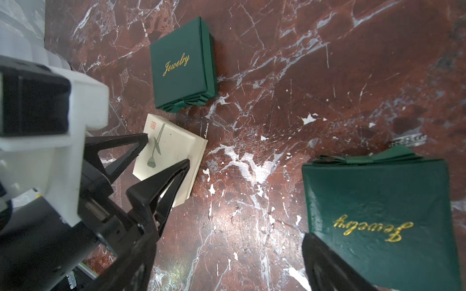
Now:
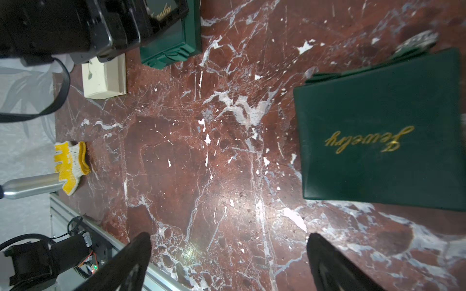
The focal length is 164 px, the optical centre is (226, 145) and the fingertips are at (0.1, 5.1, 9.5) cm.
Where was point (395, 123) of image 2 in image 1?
[397, 217]
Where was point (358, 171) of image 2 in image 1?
[364, 255]
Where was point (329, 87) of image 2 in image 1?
[336, 174]
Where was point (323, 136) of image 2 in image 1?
[331, 217]
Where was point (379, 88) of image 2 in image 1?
[381, 183]
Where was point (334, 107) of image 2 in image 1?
[341, 192]
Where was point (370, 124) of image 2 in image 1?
[374, 214]
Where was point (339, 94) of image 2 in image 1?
[346, 181]
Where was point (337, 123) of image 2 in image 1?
[344, 208]
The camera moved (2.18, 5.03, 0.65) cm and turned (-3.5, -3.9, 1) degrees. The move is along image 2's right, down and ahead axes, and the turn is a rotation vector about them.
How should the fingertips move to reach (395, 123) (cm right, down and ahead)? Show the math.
Same point in image 1: (397, 217)
Lens distortion: small
With the camera's turn undone = (397, 217) rotated by (3.5, 3.9, -1) degrees = (418, 207)
Parallax in y = 207 - 123 = 84 px
Pixels from centre = 207 - 145 = 62 px
Depth = (focal length × move down - pixels from centre × move ahead) / parallax = (164 × 5.03 - 62 × 0.65) / 84 = (824.92 - 40.3) / 84 = 784.62 / 84 = 9.3 cm
Right of the camera = (x - centre x) × depth / focal length = (395 - 226) × 9.3 / 164 = 9.6 cm
Down from the camera = (y - centre y) × depth / focal length = (123 - 145) × 9.3 / 164 = -1.2 cm
Offset = (right, down, depth) - fingertips = (9.6, -1.2, 9.3) - (0.1, 5.1, 9.5) = (9.5, -6.3, -0.2) cm
Would the fingertips close on that exact spot? no
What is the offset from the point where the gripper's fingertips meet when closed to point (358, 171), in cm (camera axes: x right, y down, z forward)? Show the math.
Same point in image 1: (364, 255)
Lens distortion: small, but non-square pixels can throw off triangulation
Depth ≈ 11.2 cm
Right of the camera ≈ 9.0 cm
Down from the camera ≈ 1.6 cm
Offset = (right, down, depth) - fingertips = (9.0, 1.6, 11.2) - (0.1, 5.1, 9.5) = (8.9, -3.5, 1.7) cm
Would the fingertips close on that exact spot? no
